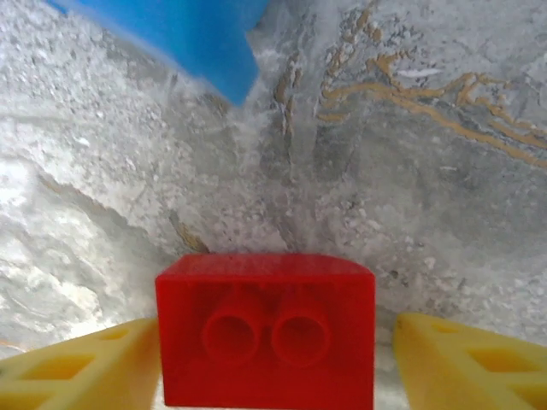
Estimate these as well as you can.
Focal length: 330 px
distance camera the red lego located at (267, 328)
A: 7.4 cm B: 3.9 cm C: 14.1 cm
A
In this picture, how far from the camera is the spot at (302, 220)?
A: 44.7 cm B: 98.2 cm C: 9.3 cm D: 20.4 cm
C
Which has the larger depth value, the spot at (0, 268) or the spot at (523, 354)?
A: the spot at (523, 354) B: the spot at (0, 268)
B
